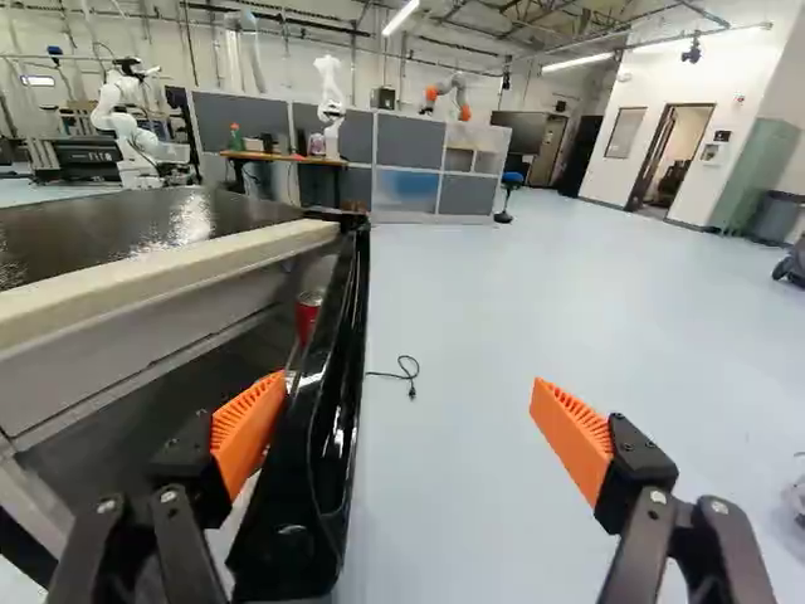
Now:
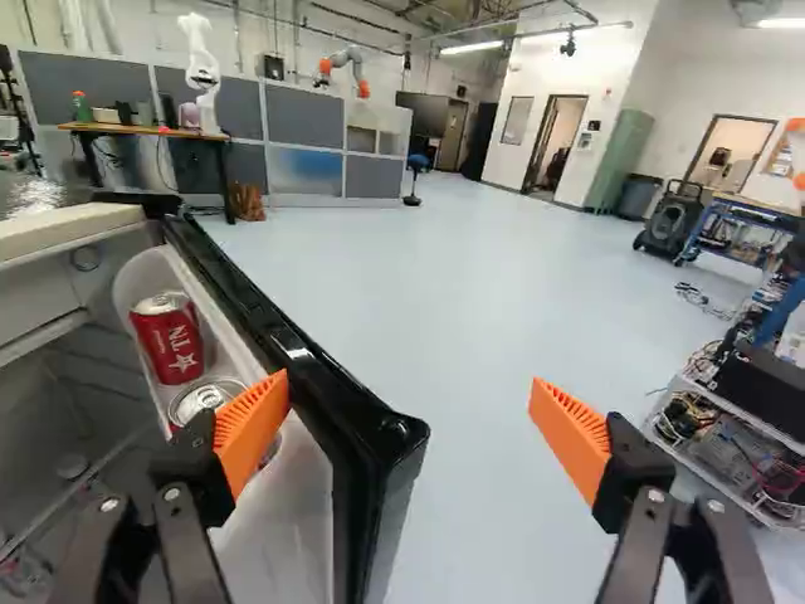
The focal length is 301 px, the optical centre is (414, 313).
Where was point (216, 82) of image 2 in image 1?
[342, 115]
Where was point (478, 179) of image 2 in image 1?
[575, 195]
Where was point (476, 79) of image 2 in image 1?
[578, 93]
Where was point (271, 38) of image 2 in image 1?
[381, 71]
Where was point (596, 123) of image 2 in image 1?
[725, 134]
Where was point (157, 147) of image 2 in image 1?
[289, 171]
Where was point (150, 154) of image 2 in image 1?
[283, 176]
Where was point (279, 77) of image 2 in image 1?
[391, 107]
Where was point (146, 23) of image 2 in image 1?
[282, 65]
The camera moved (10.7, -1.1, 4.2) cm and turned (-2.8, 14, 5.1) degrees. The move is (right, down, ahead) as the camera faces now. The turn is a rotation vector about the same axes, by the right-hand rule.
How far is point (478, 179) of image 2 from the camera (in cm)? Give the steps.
In image 1: (575, 195)
Lens distortion: small
With the camera's turn undone = (575, 195) rotated by (2.8, -14, -5.1) degrees = (482, 179)
Disparity in x = 482 - 478 = 4 px, too small to triangulate
Depth by eye ≈ 924.4 cm
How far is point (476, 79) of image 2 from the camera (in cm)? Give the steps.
In image 1: (578, 93)
Lens distortion: small
With the camera's turn undone = (578, 93) rotated by (2.8, -14, -5.1) degrees = (478, 81)
Disparity in x = 478 - 476 = 2 px, too small to triangulate
Depth by eye ≈ 930.1 cm
